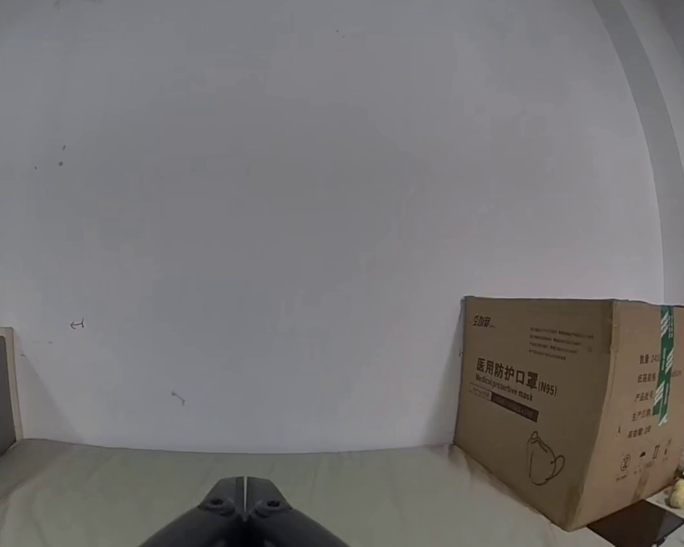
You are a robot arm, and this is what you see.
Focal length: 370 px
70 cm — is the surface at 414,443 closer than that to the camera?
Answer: No.
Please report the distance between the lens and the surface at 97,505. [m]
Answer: 0.556 m.
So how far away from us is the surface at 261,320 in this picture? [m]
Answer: 1.056 m.
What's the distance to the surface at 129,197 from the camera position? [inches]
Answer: 38.7 in.
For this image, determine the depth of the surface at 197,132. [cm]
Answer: 104.8 cm.
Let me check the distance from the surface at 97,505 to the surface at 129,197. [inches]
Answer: 34.6 in.
